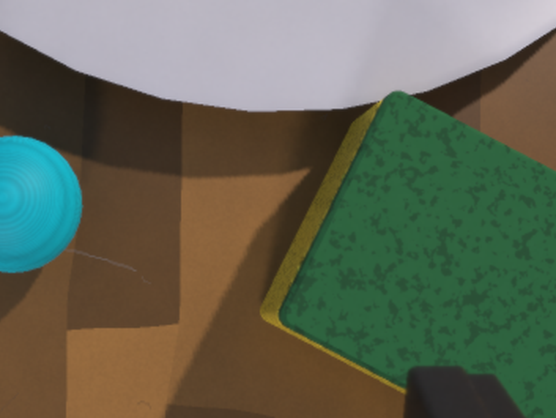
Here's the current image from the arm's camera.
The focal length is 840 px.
* **measured depth of the sponge at (501,291) (cm):** 19.3
* **the spot at pixel (21,390) or the ball at (11,204) farther away:** spot at pixel (21,390)
* **the spot at pixel (159,119) distance to camera (cm):** 22.1
* **depth reading for the spot at pixel (460,139) (cm):** 19.5
* **estimated depth of the spot at pixel (166,311) (cm):** 21.7
* **lens-to-spot at pixel (318,18) distance (cm):** 21.7
* **Euclidean distance the sponge at (501,291) to the ball at (11,204) (cm):** 11.0
* **the spot at pixel (163,8) observed depth (cm):** 21.1
